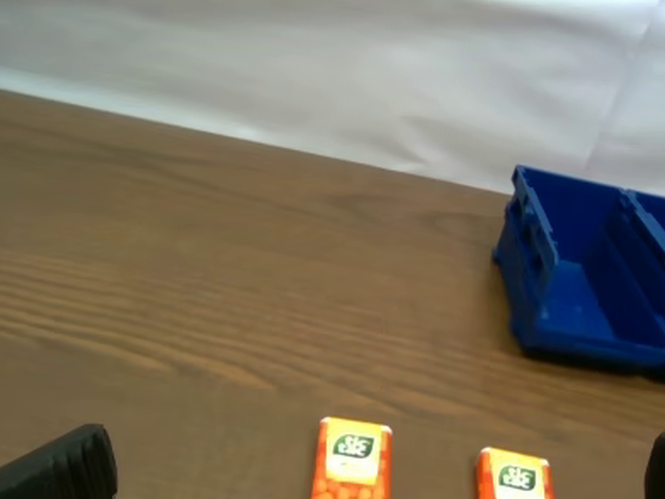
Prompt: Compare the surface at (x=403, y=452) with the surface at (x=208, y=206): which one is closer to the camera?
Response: The surface at (x=403, y=452) sits closer.

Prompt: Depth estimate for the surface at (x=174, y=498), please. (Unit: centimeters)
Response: I'd say 26.0 cm.

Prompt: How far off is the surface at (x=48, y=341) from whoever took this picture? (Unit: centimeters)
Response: I'd estimate 33.1 cm.

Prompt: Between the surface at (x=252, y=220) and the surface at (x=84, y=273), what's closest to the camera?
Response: The surface at (x=84, y=273), I think.

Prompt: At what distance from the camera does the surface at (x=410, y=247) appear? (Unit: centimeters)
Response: 47.7 cm or so.

